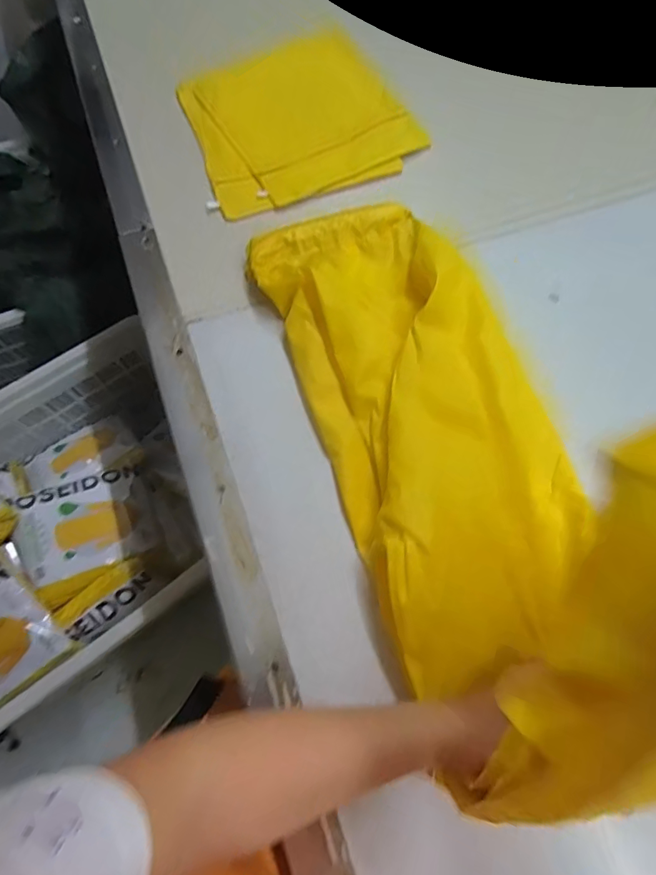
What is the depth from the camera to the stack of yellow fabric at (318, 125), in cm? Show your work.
Edges: (212, 192), (414, 117)
Physical size across the line of sight ≈ 32.7 cm
Size in the image = √((414 − 212)² + (192 − 117)²) = 215 px
Focal length ≈ 470 px
Distance from the camera = focal length × physical size ÷ size in the image = 470 × 32.7 ÷ 215 = 71.5 cm
